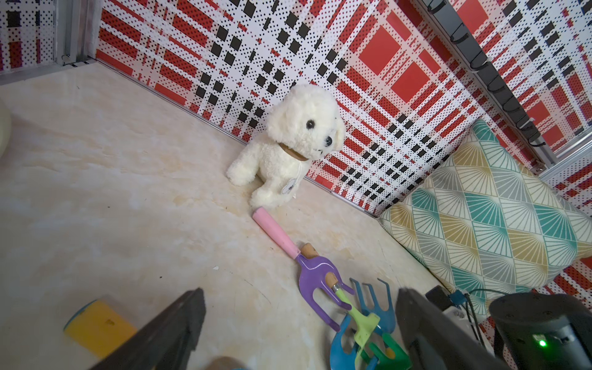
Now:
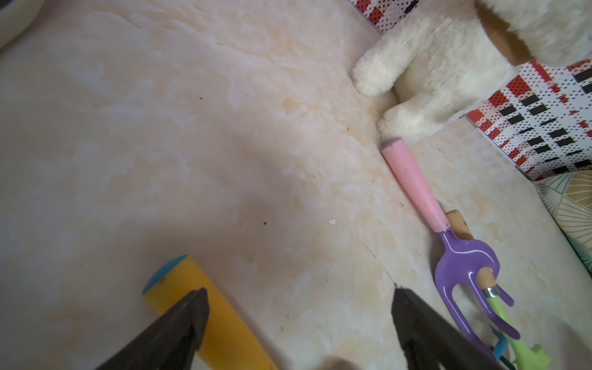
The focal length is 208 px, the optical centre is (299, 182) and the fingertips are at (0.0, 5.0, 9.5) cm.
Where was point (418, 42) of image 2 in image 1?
[257, 155]
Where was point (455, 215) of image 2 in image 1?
[307, 246]
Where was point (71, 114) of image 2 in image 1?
[5, 231]
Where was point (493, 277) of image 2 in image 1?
[335, 277]
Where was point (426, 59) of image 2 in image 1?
[263, 162]
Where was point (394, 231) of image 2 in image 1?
[266, 266]
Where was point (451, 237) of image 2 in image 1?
[305, 260]
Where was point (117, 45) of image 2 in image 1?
[42, 185]
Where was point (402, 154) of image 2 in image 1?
[263, 216]
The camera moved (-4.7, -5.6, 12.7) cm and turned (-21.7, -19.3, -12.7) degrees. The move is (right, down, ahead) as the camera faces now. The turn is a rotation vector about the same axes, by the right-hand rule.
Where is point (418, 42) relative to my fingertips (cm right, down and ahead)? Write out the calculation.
In image 1: (257, 155)
Lens distortion: small
Corrected for the turn = (257, 155) rotated by (21.7, 19.3, 12.7) degrees = (345, 65)
Parallax in x = 345 - 418 = -73 px
Pixels from centre = 345 - 299 = 46 px
Depth = (focal length · move right - pixels from centre · move ahead) / parallax = (208 · (-4.7) - 46 · 12.7) / (-73) = (-977.6 - 584.2) / (-73) = -1561.8 / (-73) = 21.4 cm
Right of the camera ≈ 12.3 cm
Down from the camera ≈ -13.5 cm
From the fingertips = (right, down, depth) - fingertips = (12.3, -13.5, 21.4) - (0.0, 5.0, 9.5) = (12.3, -18.5, 11.9) cm
Would the fingertips close on that exact spot? no
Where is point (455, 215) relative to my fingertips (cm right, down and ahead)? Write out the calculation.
In image 1: (307, 246)
Lens distortion: small
Corrected for the turn = (307, 246) rotated by (21.7, 19.3, 12.7) degrees = (373, 175)
Parallax in x = 373 - 455 = -82 px
Pixels from centre = 373 - 299 = 74 px
Depth = (focal length · move right - pixels from centre · move ahead) / parallax = (208 · (-4.7) - 74 · 12.7) / (-82) = (-977.6 - 939.8) / (-82) = -1917.4 / (-82) = 23.4 cm
Right of the camera ≈ 17.6 cm
Down from the camera ≈ 3.4 cm
From the fingertips = (right, down, depth) - fingertips = (17.6, 3.4, 23.4) - (0.0, 5.0, 9.5) = (17.6, -1.6, 13.9) cm
Would the fingertips close on that exact spot? no
